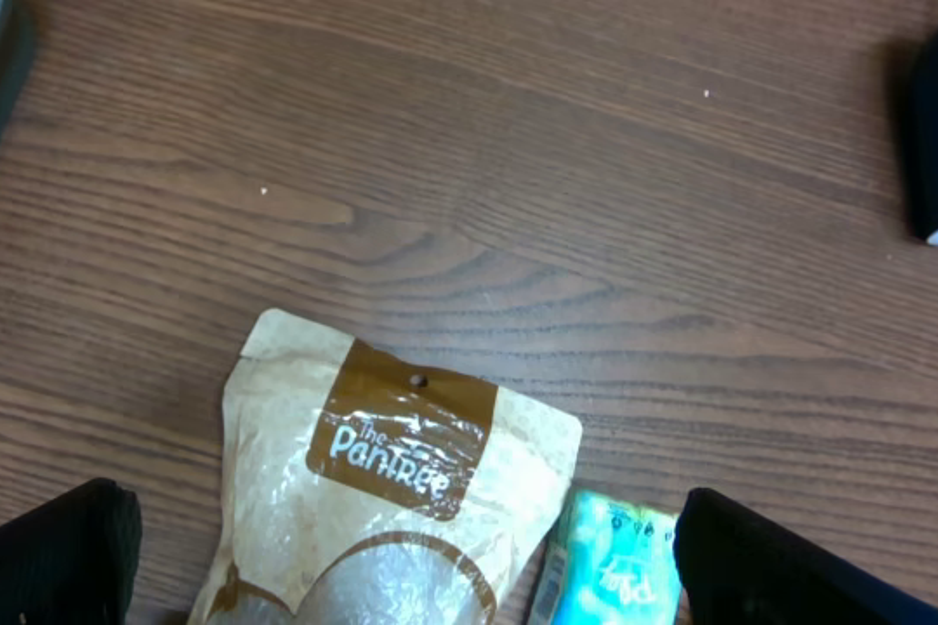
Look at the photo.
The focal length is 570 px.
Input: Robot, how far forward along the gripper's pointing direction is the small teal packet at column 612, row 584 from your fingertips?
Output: 8.7 centimetres.
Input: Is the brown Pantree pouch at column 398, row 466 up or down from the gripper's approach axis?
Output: Down.
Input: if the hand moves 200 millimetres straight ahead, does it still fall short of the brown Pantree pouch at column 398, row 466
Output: No.
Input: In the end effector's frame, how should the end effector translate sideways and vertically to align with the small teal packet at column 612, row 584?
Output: 8.6 centimetres to the right and 12.8 centimetres down.
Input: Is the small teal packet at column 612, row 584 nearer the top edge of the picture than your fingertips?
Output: No.
